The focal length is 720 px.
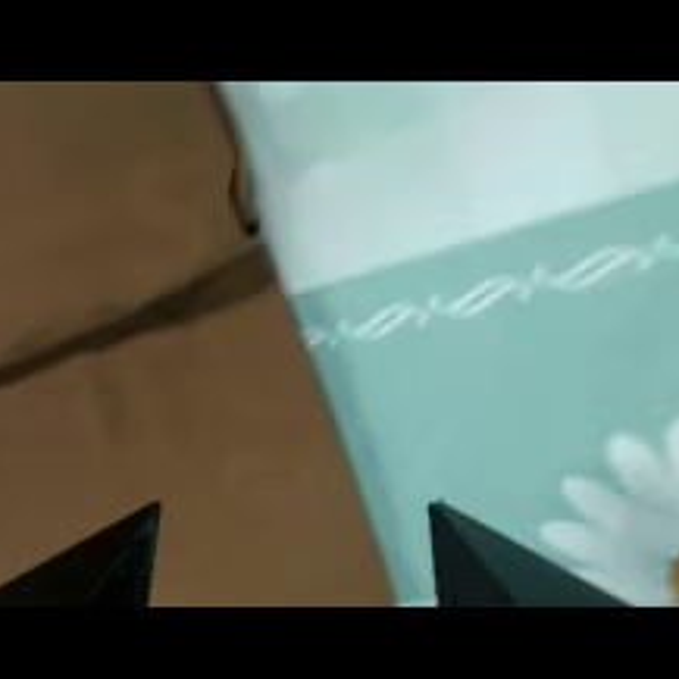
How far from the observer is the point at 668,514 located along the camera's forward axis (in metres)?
0.244

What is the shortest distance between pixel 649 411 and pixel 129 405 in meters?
0.207

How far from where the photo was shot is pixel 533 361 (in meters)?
0.247

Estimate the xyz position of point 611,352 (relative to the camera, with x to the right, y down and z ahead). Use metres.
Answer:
(0.087, 0.004, 0.237)

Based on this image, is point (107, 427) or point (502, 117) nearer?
point (502, 117)

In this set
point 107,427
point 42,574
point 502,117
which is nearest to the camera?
point 42,574

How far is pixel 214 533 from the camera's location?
319 mm

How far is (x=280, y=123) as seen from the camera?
0.255m

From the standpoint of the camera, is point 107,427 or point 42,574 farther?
point 107,427

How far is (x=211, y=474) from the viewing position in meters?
0.310

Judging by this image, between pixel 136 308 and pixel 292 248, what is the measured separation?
7.7cm

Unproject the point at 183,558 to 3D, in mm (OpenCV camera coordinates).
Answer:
(-73, 103, 328)

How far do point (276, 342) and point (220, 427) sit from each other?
0.049 metres

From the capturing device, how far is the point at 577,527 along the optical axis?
0.259 metres

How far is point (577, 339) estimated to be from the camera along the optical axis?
23.9 centimetres

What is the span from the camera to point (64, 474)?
1.062 ft

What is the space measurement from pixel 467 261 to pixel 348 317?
49 mm

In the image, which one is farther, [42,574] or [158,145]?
[158,145]

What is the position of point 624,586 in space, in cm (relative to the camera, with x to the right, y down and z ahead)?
(10.0, 8.8, 25.7)

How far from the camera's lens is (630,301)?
0.230m

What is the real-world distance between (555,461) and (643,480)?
0.028 meters

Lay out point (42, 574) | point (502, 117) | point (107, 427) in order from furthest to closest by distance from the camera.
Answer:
point (107, 427), point (502, 117), point (42, 574)

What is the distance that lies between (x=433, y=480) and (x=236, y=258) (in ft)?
0.374
